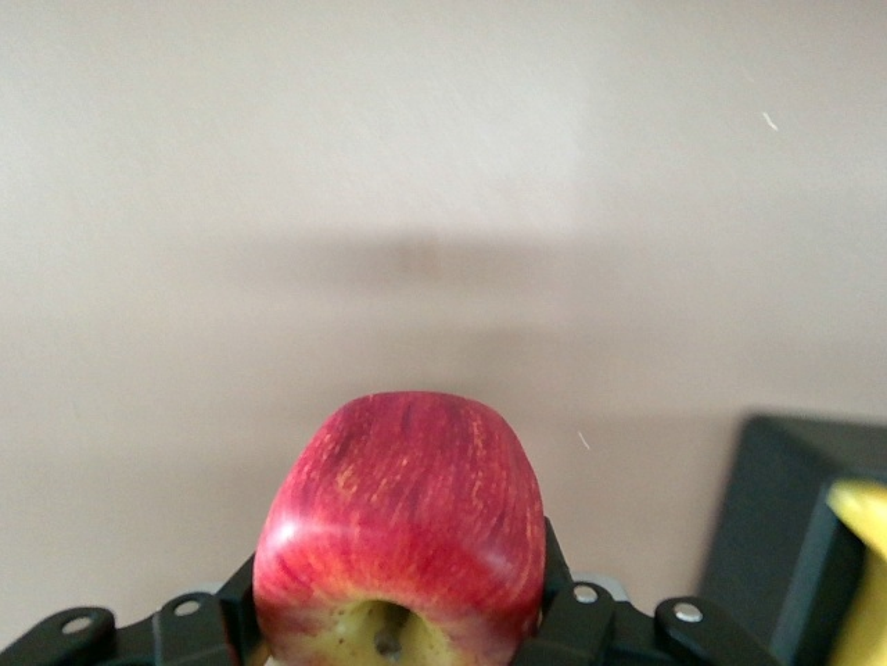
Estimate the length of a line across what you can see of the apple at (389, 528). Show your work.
Real size ≈ 5.9 cm
Endpoints: (264, 528), (543, 528)
Size in the image = 543 − 264 = 279 px
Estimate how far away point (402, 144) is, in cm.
30.5
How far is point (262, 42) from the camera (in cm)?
29.1
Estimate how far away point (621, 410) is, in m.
0.349
